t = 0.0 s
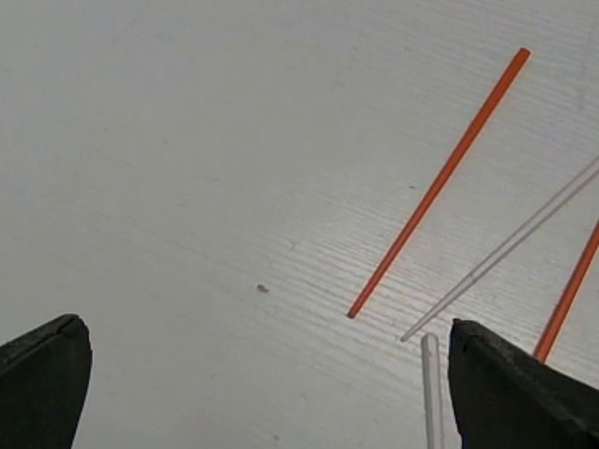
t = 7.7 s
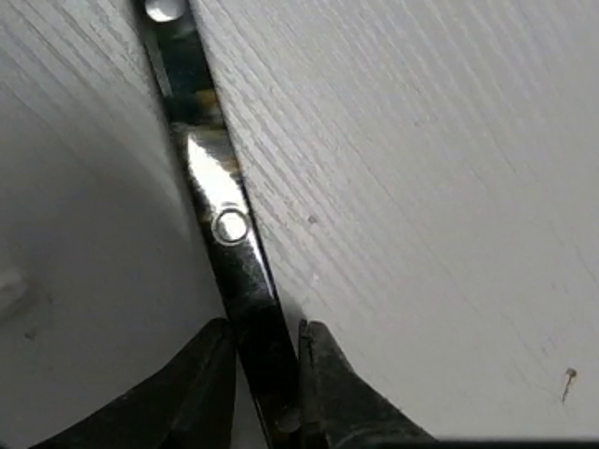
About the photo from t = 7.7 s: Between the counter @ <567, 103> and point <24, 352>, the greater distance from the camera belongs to the counter @ <567, 103>.
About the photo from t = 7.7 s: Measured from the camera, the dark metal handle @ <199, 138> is 13.7cm away.
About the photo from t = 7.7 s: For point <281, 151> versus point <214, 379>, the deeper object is point <281, 151>.
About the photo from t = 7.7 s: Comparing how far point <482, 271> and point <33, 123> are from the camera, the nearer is point <33, 123>.
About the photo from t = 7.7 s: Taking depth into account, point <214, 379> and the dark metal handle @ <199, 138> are 5.4cm apart.
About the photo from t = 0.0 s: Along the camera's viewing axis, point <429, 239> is 36.0cm out.
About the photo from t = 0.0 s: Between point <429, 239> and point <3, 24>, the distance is 30.3cm.
